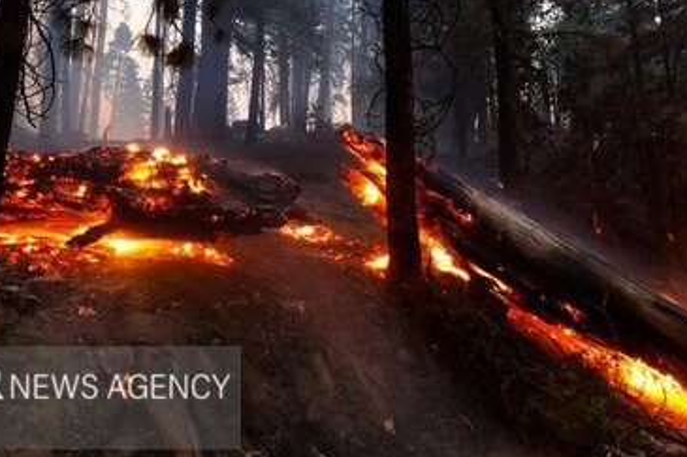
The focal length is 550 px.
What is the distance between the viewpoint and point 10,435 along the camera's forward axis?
460cm

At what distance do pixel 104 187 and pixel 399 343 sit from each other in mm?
6686

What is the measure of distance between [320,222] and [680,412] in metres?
6.99

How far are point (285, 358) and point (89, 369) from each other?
179 centimetres

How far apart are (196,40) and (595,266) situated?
30.9m

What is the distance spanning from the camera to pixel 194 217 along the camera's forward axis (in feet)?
31.6

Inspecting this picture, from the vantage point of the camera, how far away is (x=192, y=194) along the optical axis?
33.6ft

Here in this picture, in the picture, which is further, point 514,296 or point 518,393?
point 514,296

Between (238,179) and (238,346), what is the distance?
6474mm

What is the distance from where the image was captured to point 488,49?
2120 cm

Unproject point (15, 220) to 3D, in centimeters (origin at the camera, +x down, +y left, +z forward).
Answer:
(-18, 520, 951)

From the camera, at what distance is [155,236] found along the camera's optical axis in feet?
29.7

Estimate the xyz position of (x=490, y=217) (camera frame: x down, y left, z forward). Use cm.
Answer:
(-18, -221, 804)

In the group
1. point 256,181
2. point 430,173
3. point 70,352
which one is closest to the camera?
point 70,352

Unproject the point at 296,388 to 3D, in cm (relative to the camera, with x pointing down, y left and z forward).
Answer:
(155, 43, 569)

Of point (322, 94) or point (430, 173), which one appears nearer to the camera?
point (430, 173)

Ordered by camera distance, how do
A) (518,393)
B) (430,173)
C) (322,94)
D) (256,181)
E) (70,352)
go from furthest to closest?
(322,94)
(256,181)
(430,173)
(518,393)
(70,352)

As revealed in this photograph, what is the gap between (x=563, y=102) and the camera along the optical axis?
1375 centimetres

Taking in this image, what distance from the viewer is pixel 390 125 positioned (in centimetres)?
777

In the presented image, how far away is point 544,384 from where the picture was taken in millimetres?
6356

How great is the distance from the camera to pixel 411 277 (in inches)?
303

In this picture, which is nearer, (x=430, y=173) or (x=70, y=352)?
(x=70, y=352)

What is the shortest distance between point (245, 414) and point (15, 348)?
2063 mm
